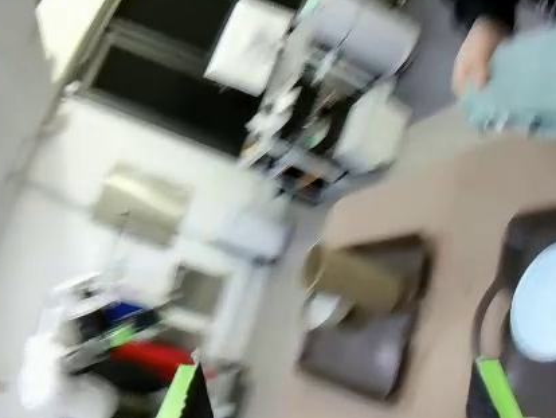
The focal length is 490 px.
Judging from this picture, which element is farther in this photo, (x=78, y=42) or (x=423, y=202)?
(x=78, y=42)

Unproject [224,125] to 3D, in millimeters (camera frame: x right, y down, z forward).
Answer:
(-506, -782, 4531)

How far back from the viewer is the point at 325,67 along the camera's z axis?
3271mm

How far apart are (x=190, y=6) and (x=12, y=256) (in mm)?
2848

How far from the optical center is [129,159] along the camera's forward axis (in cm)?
446.8

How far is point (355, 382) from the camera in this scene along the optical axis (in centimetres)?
79.5

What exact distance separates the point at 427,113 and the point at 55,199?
11.035 ft

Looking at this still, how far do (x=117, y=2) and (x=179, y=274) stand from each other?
2.61 meters

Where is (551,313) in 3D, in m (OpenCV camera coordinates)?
(0.265, 0.101, 0.415)

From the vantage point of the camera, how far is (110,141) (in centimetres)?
443.0

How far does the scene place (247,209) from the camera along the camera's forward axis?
459.2cm

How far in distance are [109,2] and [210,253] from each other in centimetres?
255.8

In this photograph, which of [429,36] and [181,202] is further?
[181,202]

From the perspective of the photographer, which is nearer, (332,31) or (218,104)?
(332,31)

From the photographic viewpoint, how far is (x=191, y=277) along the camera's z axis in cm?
456.8

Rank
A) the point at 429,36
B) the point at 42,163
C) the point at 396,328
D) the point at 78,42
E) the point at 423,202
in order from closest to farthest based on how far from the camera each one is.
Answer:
1. the point at 396,328
2. the point at 423,202
3. the point at 429,36
4. the point at 78,42
5. the point at 42,163

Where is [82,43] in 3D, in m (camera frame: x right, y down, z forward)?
(-1.755, -1.464, 3.939)

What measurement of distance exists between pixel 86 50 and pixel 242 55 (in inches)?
74.98

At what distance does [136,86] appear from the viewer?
4299 millimetres

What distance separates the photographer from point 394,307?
0.78m

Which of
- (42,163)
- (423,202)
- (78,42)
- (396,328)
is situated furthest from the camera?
(42,163)

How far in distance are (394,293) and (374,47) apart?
2.78 metres

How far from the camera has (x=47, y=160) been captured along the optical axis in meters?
4.26
